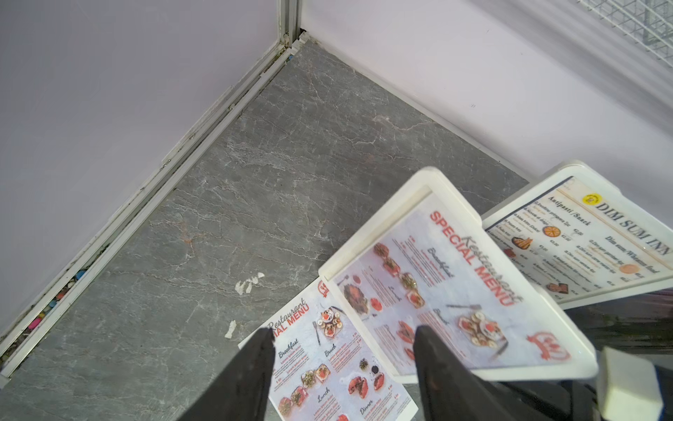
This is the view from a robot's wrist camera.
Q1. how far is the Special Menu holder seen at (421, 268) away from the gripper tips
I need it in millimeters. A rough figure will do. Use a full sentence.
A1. The gap between the jaw tips and the Special Menu holder seen at (421, 268) is about 143 millimeters.

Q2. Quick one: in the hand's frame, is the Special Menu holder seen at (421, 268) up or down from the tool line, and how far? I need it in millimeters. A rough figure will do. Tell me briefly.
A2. Shift 56 millimeters down.

